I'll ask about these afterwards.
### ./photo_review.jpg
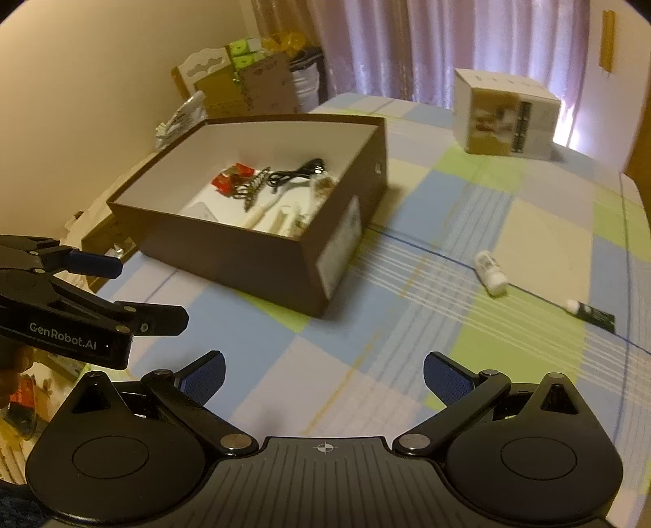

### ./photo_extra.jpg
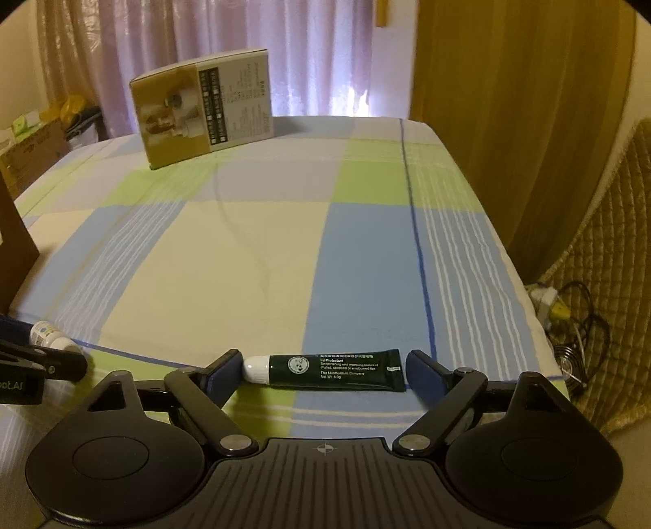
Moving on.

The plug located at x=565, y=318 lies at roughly 47.4 centimeters from the camera.
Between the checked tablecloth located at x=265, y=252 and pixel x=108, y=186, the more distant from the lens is pixel x=108, y=186.
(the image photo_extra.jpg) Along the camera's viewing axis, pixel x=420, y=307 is 19.1 centimeters out.
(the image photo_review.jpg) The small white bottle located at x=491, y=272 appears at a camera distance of 29.9 centimeters.
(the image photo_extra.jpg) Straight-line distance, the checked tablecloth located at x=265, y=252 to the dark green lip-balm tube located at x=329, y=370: 11.5 centimeters.
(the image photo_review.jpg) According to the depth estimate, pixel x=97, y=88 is 100.8 centimeters from the camera.
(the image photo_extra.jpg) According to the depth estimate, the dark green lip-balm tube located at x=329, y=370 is 14.9 centimeters from the camera.
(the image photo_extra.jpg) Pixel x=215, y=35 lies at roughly 93.6 centimeters from the camera.
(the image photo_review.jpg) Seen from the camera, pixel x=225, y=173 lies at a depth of 49.5 centimeters.
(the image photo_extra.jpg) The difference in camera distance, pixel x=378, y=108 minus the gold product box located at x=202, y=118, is 76.1 centimeters.
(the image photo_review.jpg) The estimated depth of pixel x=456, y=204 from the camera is 40.3 centimeters.
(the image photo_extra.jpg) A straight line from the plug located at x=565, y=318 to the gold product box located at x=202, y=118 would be 72.6 centimeters long.
